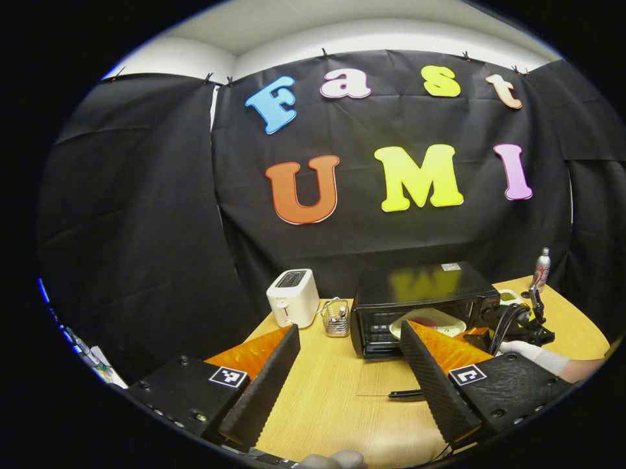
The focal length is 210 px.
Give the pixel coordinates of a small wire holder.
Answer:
[336,317]

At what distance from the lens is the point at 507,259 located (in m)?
0.577

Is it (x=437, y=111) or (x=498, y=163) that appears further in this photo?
(x=437, y=111)

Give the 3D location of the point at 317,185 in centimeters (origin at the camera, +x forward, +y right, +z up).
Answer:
(77.1, 1.4, 21.2)

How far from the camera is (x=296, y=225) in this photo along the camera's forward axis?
0.802 m

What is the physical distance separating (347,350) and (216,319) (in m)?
0.542

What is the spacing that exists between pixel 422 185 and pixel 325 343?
68.6cm

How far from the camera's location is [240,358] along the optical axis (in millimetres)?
94

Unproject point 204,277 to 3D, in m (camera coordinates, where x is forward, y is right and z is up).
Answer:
(0.702, -0.420, -0.176)

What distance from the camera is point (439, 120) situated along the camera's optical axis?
607 mm

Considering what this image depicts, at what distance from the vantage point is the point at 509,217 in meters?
0.551

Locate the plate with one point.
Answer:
[430,320]

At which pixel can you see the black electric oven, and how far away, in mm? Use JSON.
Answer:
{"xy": [422, 286], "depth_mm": 394}

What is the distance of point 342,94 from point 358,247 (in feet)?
2.473

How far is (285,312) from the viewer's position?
0.567 m

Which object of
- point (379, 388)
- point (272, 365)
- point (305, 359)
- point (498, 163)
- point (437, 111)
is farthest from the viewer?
point (437, 111)

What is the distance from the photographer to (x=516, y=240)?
55.2 cm

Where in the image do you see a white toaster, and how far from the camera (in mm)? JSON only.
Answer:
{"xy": [293, 298], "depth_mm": 555}

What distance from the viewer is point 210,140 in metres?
0.746

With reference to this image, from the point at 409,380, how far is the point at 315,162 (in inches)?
32.91

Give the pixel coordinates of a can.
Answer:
[542,268]

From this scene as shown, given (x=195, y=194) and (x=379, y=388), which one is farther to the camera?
(x=195, y=194)
